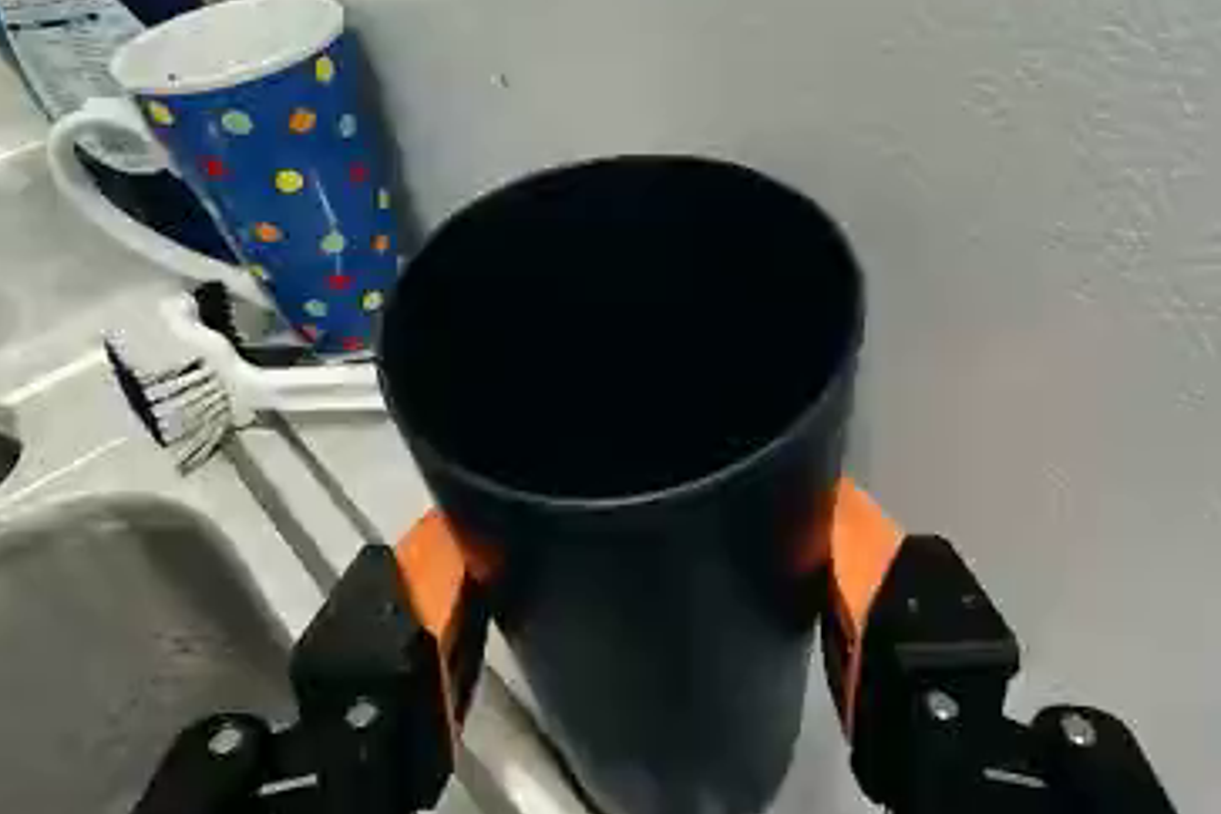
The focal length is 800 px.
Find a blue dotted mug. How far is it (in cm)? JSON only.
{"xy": [250, 85], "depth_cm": 28.9}
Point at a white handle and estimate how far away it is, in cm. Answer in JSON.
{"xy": [99, 112], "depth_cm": 31.5}
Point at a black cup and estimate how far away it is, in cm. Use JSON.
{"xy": [623, 338], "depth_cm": 16.8}
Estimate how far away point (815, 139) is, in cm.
17.6
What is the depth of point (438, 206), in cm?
36.2
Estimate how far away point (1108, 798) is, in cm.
10.8
